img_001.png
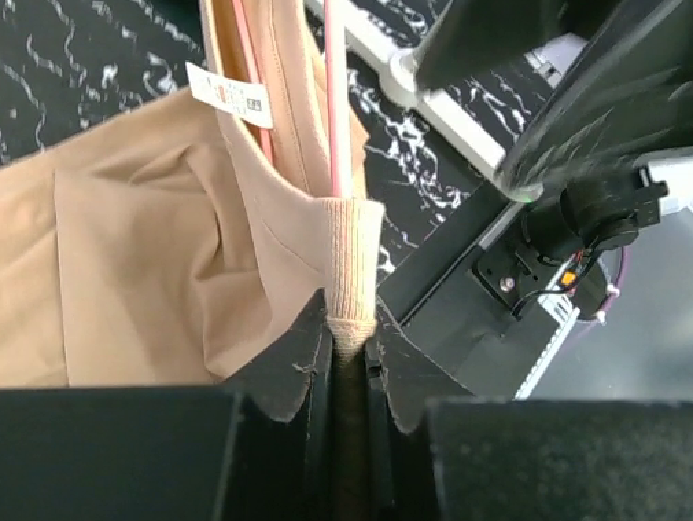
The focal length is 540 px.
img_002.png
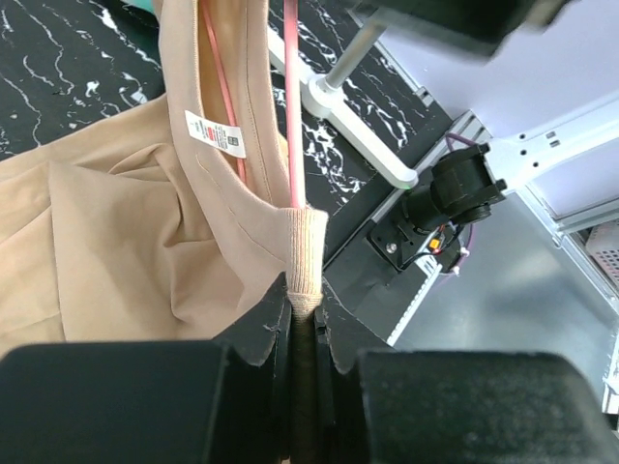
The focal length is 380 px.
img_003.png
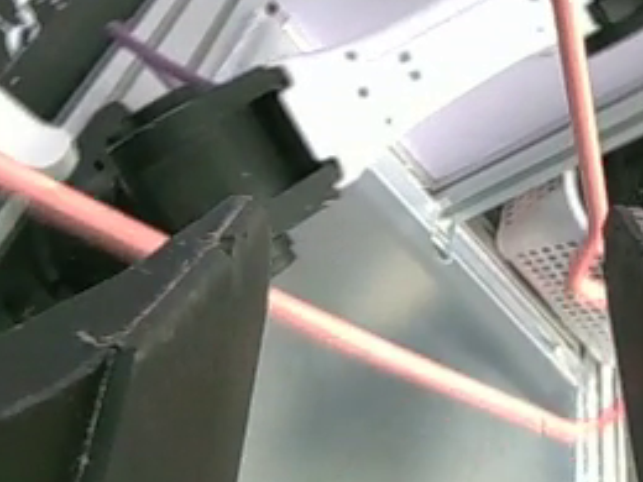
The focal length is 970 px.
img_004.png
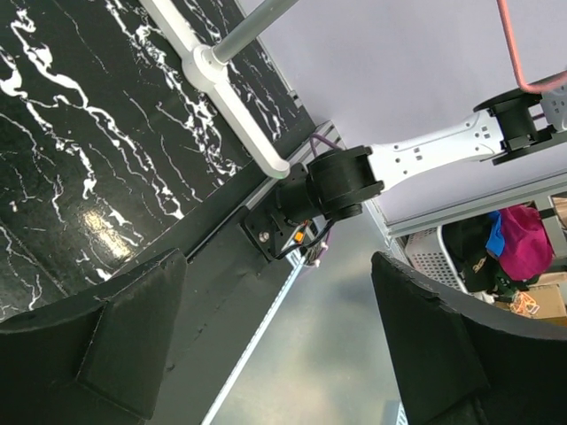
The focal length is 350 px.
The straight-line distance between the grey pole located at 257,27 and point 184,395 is 399 millimetres.
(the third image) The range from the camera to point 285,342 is 602 millimetres.
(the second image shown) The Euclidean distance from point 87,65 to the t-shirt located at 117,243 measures 218 millimetres.
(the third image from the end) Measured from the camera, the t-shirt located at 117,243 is 346 millimetres away.
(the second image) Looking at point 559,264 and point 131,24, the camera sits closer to point 131,24.
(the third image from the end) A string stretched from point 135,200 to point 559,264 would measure 729 millimetres.
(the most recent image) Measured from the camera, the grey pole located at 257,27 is 397 millimetres away.
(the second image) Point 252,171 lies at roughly 180 millimetres from the camera.
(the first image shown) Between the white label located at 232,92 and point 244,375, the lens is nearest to point 244,375.
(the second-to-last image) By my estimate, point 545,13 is 472 millimetres from the camera.
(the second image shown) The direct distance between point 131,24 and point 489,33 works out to 484 millimetres.
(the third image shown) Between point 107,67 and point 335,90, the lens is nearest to point 335,90.
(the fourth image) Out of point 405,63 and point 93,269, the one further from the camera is point 405,63.
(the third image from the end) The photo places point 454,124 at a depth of 703 millimetres.
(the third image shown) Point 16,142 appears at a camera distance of 472 millimetres.
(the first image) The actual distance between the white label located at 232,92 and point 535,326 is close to 431 millimetres.
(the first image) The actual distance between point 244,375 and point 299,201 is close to 74 millimetres.
